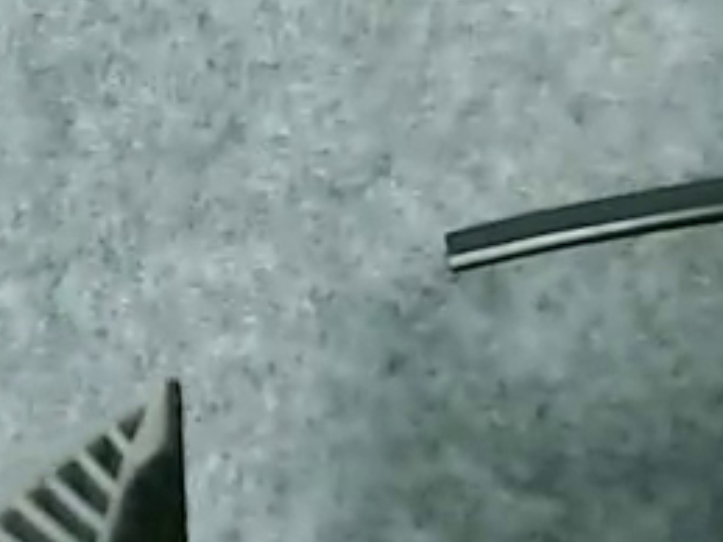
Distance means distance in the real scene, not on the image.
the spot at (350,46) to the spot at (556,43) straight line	2.9 centimetres
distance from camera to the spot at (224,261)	17.4 centimetres
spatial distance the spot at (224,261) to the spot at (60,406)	3.0 centimetres
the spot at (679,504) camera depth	15.3 centimetres
